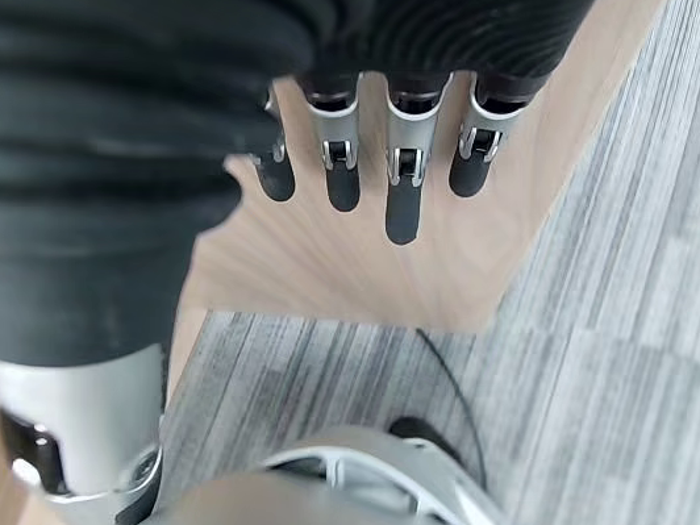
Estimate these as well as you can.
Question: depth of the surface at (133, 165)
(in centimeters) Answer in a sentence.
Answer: I'd say 4.8 cm.

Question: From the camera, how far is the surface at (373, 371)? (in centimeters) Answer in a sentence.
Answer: Its depth is about 56.1 cm.

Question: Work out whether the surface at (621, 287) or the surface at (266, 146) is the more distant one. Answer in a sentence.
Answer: The surface at (621, 287) is further.

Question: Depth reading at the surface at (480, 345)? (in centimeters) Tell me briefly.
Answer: Roughly 55.1 cm from the viewpoint.

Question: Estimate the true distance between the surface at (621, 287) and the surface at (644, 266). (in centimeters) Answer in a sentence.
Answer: The distance is about 4.0 cm.

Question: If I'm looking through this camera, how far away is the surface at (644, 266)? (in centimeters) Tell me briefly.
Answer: About 55.2 cm from the camera.

